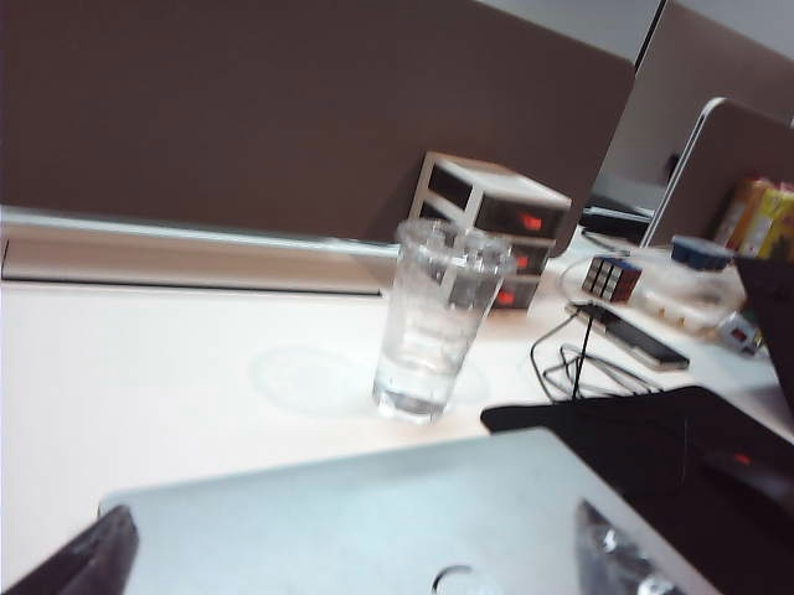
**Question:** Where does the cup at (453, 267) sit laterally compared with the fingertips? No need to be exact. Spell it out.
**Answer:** Thirty-eight millimetres right

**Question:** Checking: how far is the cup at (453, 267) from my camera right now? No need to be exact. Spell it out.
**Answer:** Three hundred eighty-nine millimetres

